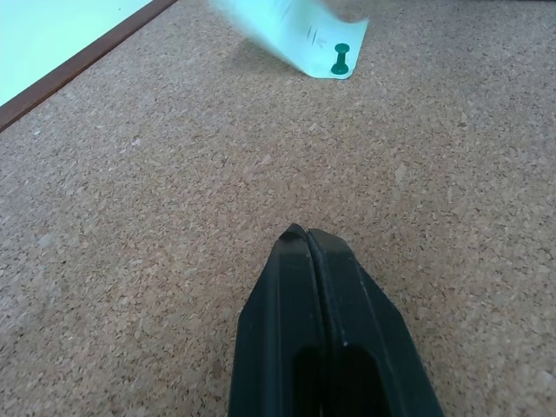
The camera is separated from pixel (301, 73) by 6.6 in.
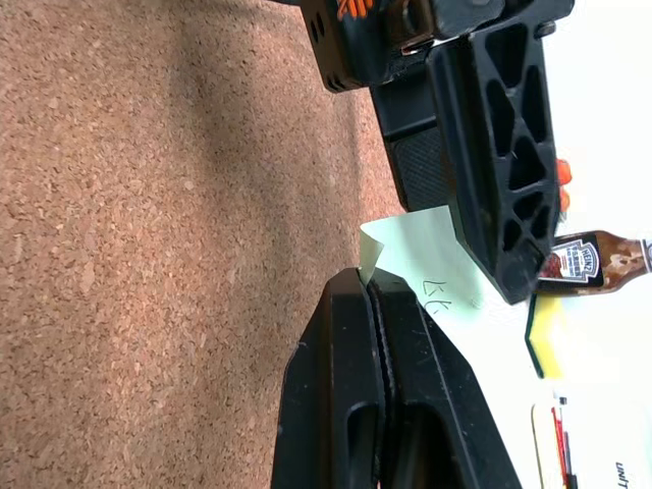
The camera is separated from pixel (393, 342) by 2.6 in.
